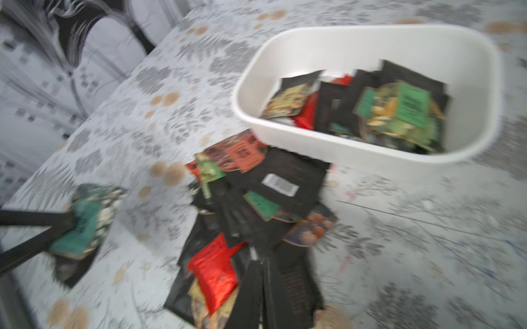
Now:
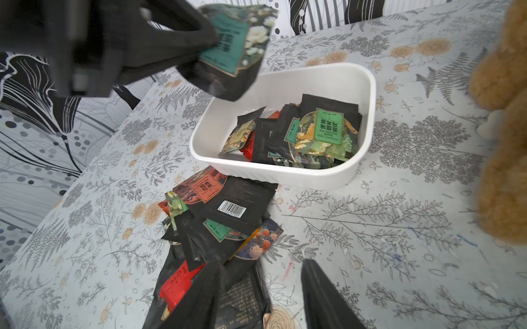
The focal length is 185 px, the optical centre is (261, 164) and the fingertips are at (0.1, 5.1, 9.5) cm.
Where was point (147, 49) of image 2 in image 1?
out of view
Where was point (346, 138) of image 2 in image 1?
[431, 122]
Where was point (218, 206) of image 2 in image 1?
[262, 178]
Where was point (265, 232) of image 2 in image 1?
[317, 217]
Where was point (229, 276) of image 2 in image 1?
[277, 261]
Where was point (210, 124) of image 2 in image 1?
[254, 80]
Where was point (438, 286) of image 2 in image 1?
out of view
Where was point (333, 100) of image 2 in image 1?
[417, 74]
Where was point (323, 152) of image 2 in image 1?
[404, 135]
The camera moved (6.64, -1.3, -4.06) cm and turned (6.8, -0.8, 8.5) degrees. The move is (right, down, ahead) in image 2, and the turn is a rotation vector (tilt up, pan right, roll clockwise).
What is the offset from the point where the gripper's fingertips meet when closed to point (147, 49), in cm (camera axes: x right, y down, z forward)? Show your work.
In image 1: out of view, so can't triangulate
Depth by eye ≈ 12.2 cm
Right of the camera ≈ -7.5 cm
Down from the camera ≈ -7.1 cm
From the fingertips = (right, down, depth) − fingertips = (-7.5, -7.1, 12.2) − (0.1, 5.1, 9.5) = (-7.6, -12.2, 2.7) cm
Would the fingertips close on that exact spot? no
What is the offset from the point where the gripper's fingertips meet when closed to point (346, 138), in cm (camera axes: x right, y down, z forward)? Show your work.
In image 1: (431, 122)
Lens distortion: small
Corrected for the turn = (431, 122) rotated by (-6.8, 0.8, -8.5) degrees = (425, 120)
Disparity in x = 425 − 346 = 79 px
Pixels from centre = 425 − 261 = 164 px
Depth = (focal length × move right − pixels from centre × move ahead) / disparity = (185 × 6.64 − 164 × (-4.06)) / 79 = (1228.4 − (-665.84)) / 79 = 1894.24 / 79 = 24.0 cm
Right of the camera ≈ 11.2 cm
Down from the camera ≈ -3.2 cm
From the fingertips = (right, down, depth) − fingertips = (11.2, -3.2, 24.0) − (0.1, 5.1, 9.5) = (11.1, -8.3, 14.5) cm
Would the fingertips close on that exact spot? no
